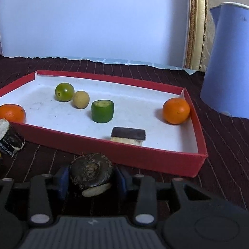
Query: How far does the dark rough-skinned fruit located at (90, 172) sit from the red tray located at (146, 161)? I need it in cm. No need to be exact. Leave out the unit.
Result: 7
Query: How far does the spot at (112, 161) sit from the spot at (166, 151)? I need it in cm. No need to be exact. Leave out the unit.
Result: 6
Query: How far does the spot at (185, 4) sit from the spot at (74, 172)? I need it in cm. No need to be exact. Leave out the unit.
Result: 85
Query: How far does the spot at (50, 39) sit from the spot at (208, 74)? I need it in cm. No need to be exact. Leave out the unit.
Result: 90
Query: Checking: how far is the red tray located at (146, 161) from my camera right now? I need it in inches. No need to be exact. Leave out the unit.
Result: 7
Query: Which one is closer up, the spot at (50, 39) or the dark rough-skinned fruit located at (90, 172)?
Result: dark rough-skinned fruit located at (90, 172)
